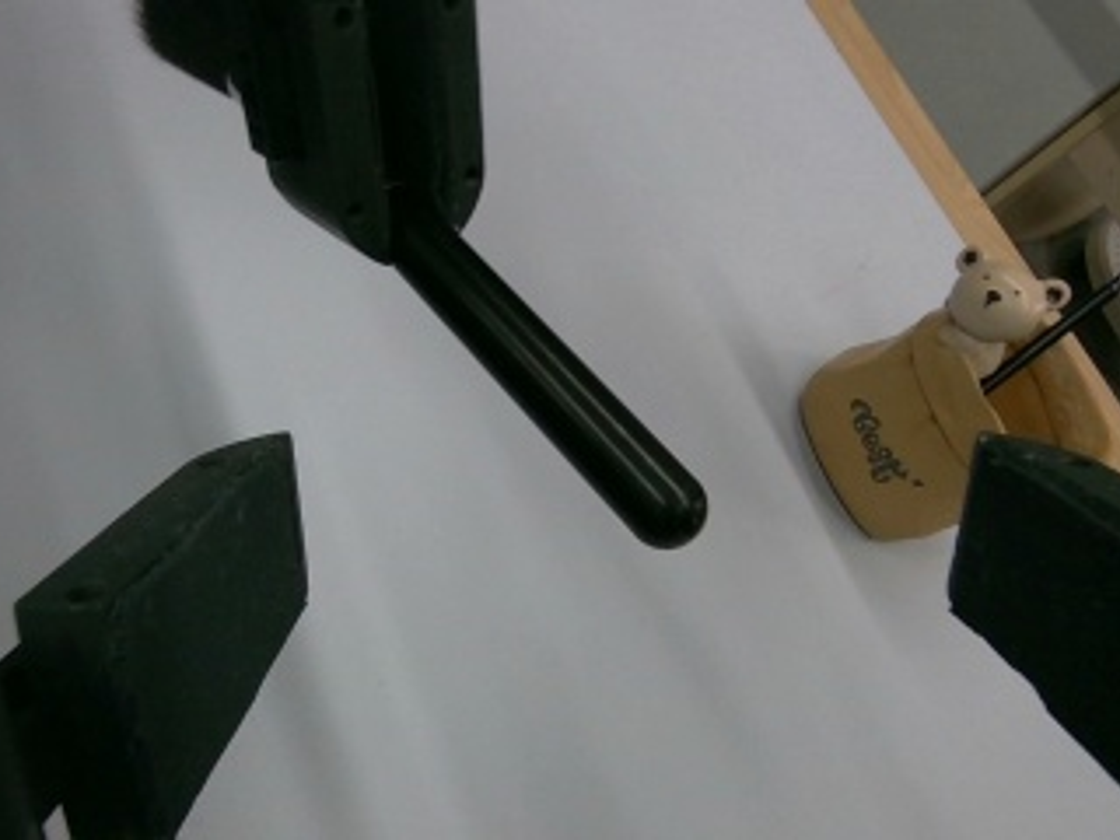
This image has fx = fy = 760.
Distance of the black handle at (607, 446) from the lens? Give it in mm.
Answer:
Approximately 109 mm.
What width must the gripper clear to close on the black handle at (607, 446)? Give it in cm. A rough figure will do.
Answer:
It measures about 1 cm.
